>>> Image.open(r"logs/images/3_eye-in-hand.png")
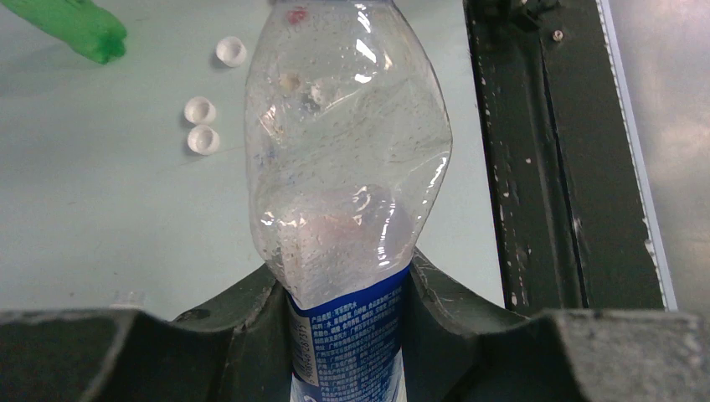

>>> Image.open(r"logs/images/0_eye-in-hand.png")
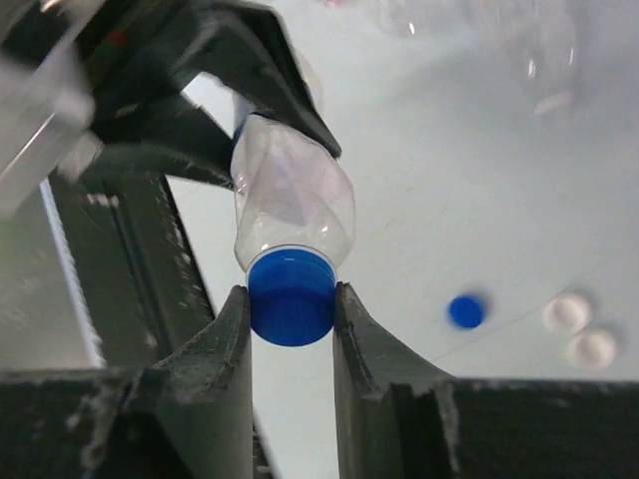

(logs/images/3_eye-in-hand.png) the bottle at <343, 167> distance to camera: 90 mm
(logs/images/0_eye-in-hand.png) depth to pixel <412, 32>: 437 mm
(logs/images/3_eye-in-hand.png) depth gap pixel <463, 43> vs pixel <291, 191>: 286 mm
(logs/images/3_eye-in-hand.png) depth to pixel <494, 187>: 341 mm
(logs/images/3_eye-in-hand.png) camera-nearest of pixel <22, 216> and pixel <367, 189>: pixel <367, 189>
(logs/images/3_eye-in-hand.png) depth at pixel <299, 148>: 86 mm
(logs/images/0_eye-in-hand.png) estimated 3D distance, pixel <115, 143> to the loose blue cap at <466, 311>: 328 mm
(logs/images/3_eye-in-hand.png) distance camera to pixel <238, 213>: 379 mm
